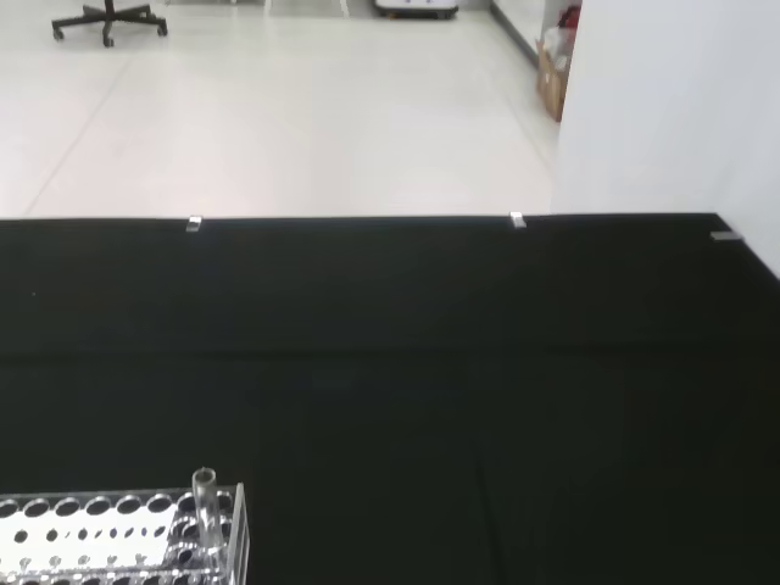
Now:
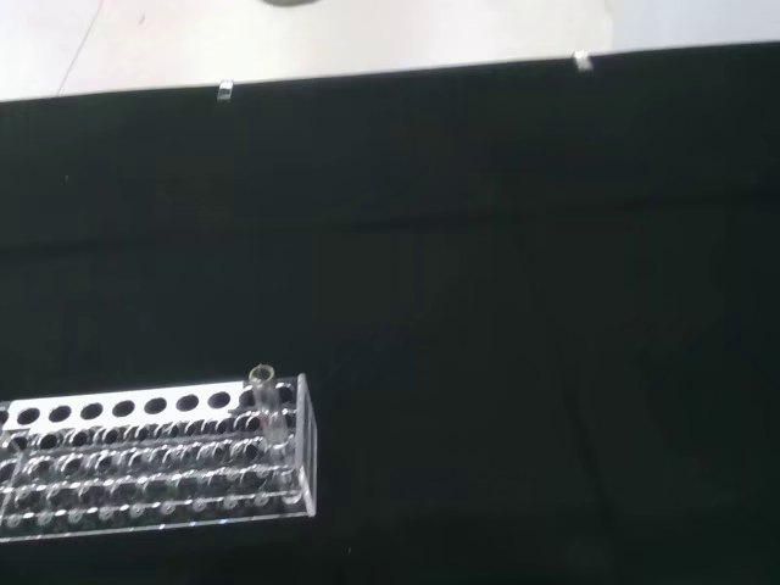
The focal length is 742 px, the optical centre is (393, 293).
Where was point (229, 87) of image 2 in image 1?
[198, 221]
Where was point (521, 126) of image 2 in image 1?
[460, 272]
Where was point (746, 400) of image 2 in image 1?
[648, 530]
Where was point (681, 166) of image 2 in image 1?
[600, 317]
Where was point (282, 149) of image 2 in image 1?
[242, 278]
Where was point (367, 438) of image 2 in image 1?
[297, 551]
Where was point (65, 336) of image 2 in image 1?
[15, 441]
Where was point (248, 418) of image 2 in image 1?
[185, 524]
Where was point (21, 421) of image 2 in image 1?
out of view
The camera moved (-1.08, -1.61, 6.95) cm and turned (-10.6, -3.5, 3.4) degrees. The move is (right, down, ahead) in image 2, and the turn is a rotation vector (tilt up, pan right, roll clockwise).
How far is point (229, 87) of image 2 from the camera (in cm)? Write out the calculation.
In image 1: (198, 221)
Lens distortion: small
Corrected for the turn = (198, 221) rotated by (10.6, 3.5, -3.4) degrees = (232, 91)
Shift in y = 91 - 87 = 4 px, too small to triangulate
Depth by eye ≈ 105.1 cm
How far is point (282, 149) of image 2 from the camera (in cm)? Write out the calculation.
In image 1: (242, 278)
Lens distortion: small
Corrected for the turn = (242, 278) rotated by (10.6, 3.5, -3.4) degrees = (282, 147)
Shift in y = 147 - 149 = -2 px, too small to triangulate
Depth by eye ≈ 93.1 cm
